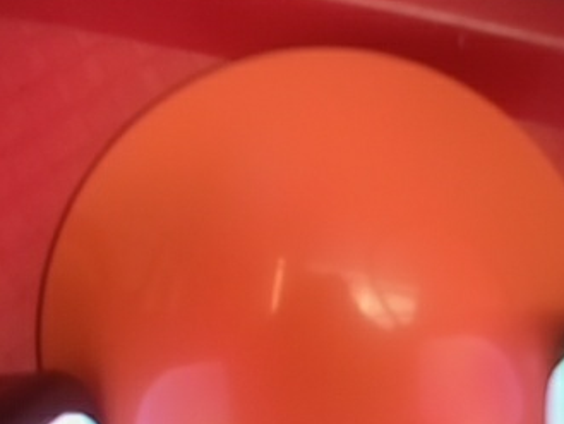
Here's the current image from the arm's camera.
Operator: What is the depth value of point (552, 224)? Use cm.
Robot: 7.0 cm
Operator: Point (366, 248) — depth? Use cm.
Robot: 6.9 cm
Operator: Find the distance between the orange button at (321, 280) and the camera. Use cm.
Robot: 6.9 cm
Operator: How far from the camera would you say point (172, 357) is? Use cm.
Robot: 6.8 cm
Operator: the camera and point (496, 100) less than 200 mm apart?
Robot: yes
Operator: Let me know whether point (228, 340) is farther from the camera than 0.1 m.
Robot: no
